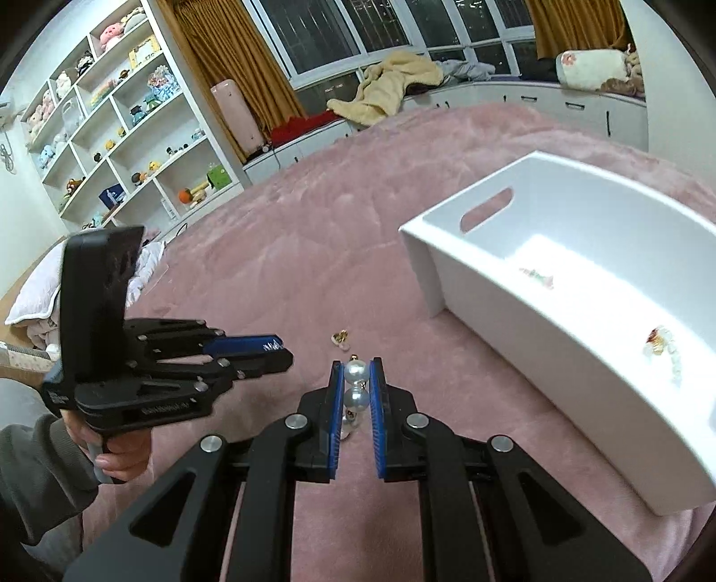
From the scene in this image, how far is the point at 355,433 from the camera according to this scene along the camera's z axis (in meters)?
0.199

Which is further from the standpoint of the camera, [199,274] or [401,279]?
[199,274]

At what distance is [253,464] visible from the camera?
0.055m

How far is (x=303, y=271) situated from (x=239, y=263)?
172 millimetres

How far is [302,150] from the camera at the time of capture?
148.7cm

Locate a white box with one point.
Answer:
(447, 278)

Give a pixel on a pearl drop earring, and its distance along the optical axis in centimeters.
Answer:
(356,381), 12.2 centimeters

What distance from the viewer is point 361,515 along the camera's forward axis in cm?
14.6

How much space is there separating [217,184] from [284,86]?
106.7cm

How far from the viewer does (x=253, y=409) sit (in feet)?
0.818

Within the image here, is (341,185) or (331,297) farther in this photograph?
(341,185)

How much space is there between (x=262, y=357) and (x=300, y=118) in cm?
193.8

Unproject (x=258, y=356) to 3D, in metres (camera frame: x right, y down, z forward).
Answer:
(-0.066, 0.039, 0.169)

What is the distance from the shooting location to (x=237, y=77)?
51.72 inches

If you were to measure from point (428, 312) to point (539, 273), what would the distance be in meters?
0.124

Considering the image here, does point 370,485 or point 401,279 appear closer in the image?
point 370,485

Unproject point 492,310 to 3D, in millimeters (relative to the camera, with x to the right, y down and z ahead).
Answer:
(85, 8, 159)

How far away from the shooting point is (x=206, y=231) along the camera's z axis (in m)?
0.905

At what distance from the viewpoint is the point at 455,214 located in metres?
0.210
